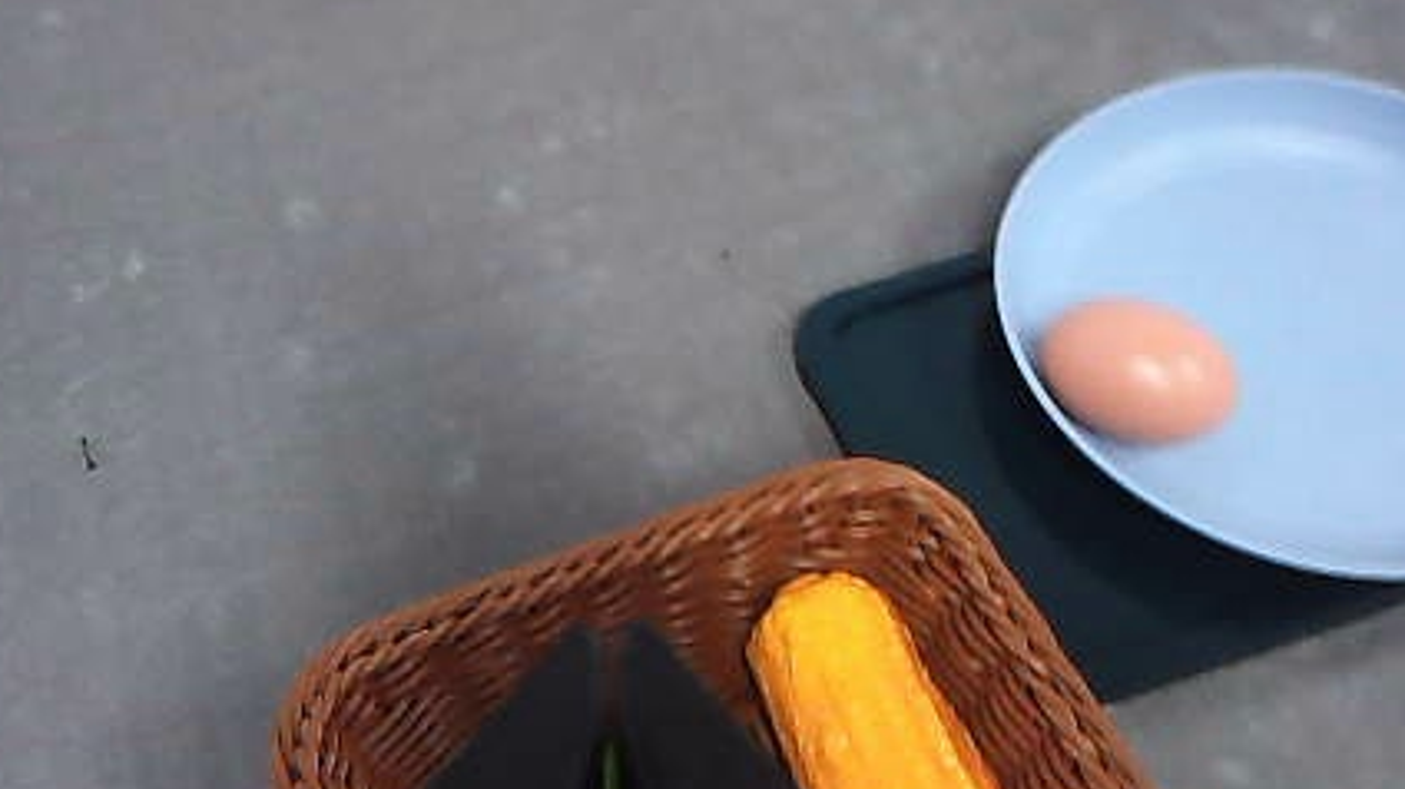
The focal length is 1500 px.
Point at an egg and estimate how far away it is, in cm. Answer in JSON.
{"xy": [1128, 366], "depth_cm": 47.7}
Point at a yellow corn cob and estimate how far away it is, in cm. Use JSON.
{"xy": [886, 757], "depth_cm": 37.8}
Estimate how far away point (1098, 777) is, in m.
0.369
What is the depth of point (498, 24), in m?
0.668
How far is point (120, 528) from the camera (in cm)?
51.3
